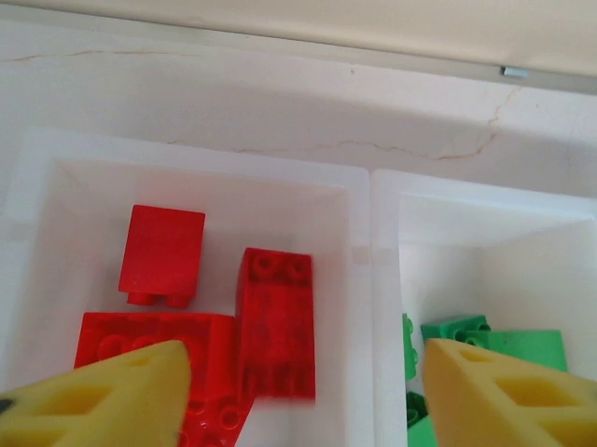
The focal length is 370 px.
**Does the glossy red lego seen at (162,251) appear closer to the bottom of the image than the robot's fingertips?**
no

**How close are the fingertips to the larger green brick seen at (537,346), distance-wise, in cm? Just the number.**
13.9

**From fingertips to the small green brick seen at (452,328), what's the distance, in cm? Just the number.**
13.5

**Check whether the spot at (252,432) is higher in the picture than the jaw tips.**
no

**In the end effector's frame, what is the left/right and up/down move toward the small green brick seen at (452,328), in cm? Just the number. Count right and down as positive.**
(8.1, 6.6)

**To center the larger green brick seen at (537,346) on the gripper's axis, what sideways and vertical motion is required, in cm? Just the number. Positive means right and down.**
(11.2, 5.6)

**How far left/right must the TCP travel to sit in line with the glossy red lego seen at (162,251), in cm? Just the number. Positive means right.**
-6.1

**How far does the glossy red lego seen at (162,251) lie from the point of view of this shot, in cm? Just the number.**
15.9

